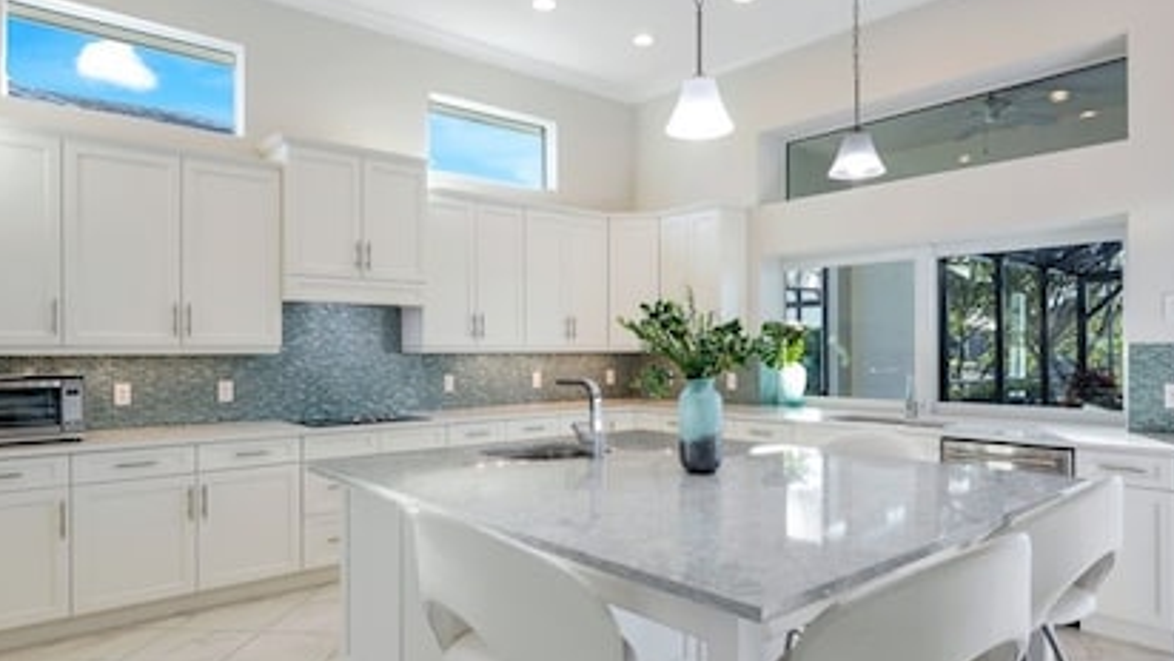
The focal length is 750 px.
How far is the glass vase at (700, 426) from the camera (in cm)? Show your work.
Endpoints: (700, 378), (700, 474)
Physical span ≈ 28.7 cm
Span in the image = 474 - 378 = 96 px
Depth = focal length × physical span / span in the image = 750 × 28.7 / 96 = 224.2 cm
